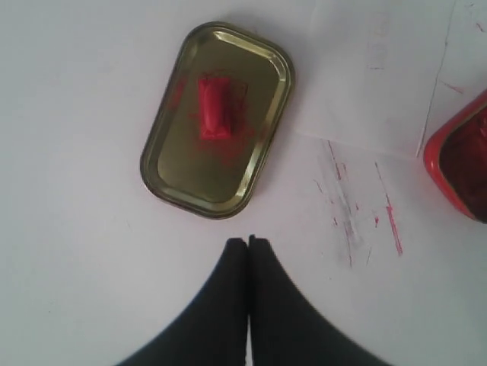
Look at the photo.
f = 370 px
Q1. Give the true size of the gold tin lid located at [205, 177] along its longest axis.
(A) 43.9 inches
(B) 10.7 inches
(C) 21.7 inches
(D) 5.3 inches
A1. (D)

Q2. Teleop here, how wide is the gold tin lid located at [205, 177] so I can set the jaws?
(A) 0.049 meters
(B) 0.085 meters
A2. (B)

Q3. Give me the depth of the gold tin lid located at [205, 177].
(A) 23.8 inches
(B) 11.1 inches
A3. (B)

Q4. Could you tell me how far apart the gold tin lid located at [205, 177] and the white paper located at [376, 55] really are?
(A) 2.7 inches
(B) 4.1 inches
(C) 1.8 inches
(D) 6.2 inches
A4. (D)

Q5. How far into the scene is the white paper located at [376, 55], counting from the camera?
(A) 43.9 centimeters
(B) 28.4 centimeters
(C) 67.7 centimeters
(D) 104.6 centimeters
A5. (B)

